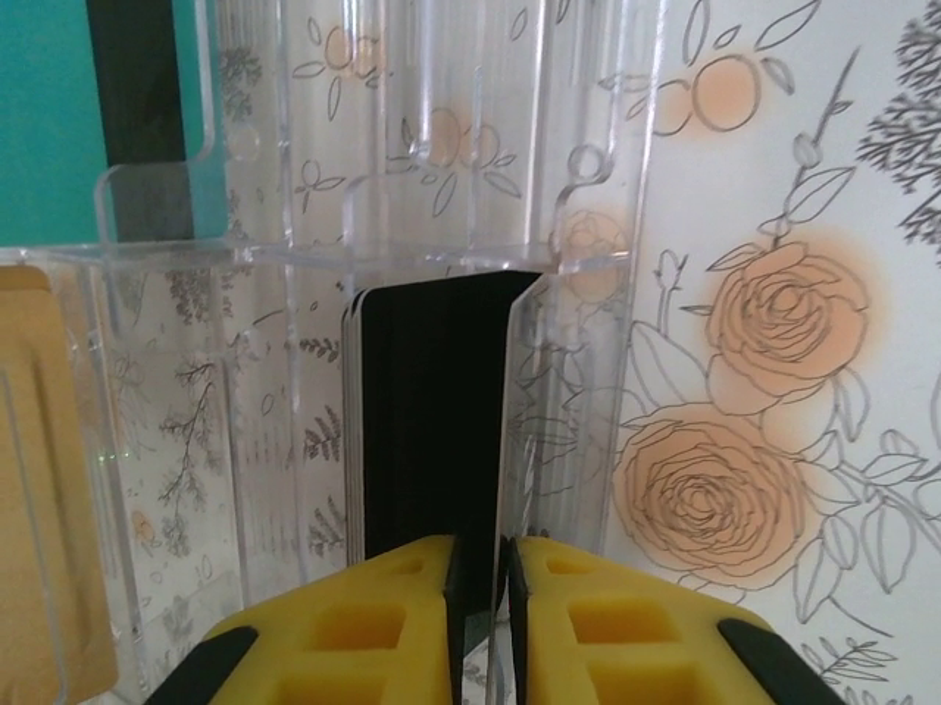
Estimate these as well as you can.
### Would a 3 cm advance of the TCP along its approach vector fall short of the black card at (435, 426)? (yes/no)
No.

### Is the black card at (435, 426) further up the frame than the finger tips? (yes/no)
Yes.

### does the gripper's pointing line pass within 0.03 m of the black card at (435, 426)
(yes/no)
Yes.

